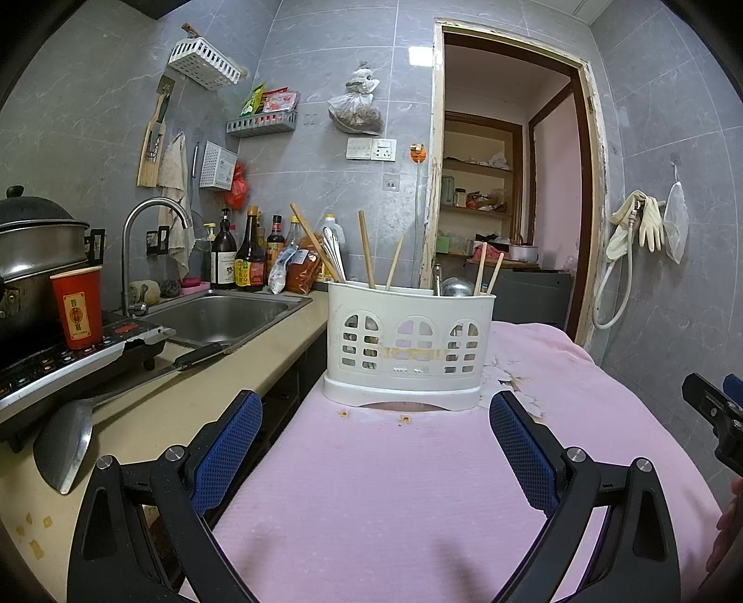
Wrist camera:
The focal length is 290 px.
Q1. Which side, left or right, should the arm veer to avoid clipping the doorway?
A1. left

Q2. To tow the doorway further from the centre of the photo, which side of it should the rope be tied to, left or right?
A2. right

